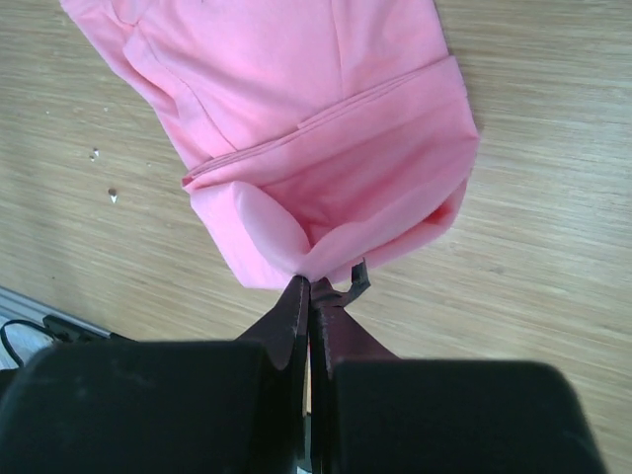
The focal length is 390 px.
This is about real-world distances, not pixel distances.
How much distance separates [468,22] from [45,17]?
339 mm

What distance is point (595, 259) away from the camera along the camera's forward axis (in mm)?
246

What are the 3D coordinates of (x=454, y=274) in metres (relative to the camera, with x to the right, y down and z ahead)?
(0.103, 0.028, 0.289)

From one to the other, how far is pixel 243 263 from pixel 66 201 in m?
0.251

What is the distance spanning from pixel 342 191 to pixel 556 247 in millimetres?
147

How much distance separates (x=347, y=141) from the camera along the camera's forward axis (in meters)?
0.261

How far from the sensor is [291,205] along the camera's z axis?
301 mm

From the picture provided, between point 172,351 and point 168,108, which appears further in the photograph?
point 168,108

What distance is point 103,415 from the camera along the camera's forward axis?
3.1 cm

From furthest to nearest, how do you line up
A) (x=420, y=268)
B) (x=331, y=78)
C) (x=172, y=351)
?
1. (x=420, y=268)
2. (x=331, y=78)
3. (x=172, y=351)

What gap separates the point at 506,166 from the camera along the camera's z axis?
24.1cm

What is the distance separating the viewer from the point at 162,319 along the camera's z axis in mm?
468

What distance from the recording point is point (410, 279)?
30.6 cm

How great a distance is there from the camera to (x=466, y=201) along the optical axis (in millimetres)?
261

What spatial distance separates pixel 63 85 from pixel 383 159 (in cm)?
30.7

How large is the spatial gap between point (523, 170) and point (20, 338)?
2.580ft

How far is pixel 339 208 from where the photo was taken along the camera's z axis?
0.286 metres

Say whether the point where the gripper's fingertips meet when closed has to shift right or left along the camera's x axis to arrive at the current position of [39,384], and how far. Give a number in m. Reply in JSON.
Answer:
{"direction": "left", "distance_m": 0.020}

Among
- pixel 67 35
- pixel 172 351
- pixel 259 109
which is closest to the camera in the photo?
pixel 172 351

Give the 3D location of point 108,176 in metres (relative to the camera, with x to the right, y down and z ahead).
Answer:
(-0.211, -0.061, 0.386)

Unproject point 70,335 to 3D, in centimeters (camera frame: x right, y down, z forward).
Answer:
(-36.0, 14.4, 55.8)

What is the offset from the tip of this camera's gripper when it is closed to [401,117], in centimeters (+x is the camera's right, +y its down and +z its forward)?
(5.6, -9.3, 9.3)

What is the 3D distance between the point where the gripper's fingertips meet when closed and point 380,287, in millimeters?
182

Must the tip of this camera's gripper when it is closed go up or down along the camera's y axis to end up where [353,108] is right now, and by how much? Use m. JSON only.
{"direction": "up", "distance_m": 0.101}

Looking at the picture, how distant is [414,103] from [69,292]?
1.702 ft

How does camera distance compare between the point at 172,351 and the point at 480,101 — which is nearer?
the point at 172,351

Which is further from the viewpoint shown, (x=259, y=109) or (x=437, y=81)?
(x=259, y=109)
